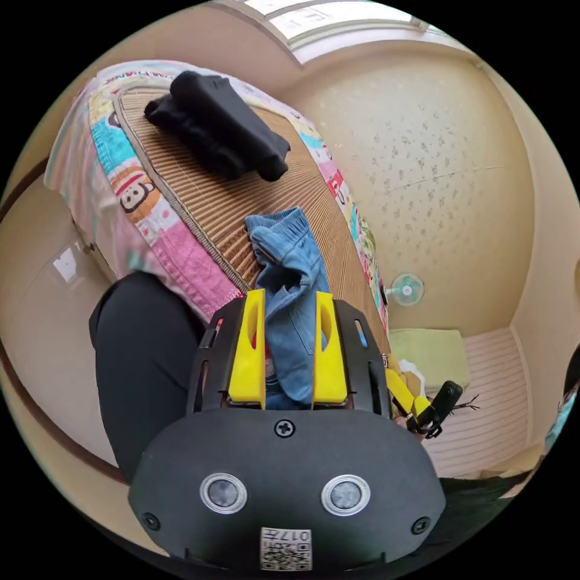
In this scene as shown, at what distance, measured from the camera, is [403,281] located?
1429 millimetres

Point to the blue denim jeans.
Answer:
[289,284]

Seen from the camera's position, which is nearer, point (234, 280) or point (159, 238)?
point (159, 238)

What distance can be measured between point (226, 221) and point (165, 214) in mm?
90

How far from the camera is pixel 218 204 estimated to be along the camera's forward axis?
0.22m

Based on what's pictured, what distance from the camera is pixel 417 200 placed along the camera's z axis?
109.2 centimetres

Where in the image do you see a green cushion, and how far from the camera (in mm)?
(426, 353), 1728 mm

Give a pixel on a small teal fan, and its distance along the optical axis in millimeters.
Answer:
(406, 290), 1422 millimeters

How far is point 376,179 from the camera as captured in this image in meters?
1.10

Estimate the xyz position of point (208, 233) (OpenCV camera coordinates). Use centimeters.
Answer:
(-10.9, -8.1, 19.7)

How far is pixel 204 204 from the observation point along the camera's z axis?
0.649 feet

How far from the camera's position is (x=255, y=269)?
0.839ft

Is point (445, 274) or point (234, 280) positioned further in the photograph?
point (445, 274)

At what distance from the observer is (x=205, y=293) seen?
0.20 meters

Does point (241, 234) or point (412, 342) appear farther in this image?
point (412, 342)

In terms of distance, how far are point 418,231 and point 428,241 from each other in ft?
0.51

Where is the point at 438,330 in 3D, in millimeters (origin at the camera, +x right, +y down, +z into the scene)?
(2011, 473, 1821)

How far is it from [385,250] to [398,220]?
319 mm

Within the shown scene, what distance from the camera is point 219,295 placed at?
0.21 metres

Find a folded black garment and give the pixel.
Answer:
[217,124]

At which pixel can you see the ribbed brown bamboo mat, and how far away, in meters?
[211, 199], 0.210 meters

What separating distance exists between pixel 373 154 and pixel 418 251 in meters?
0.98
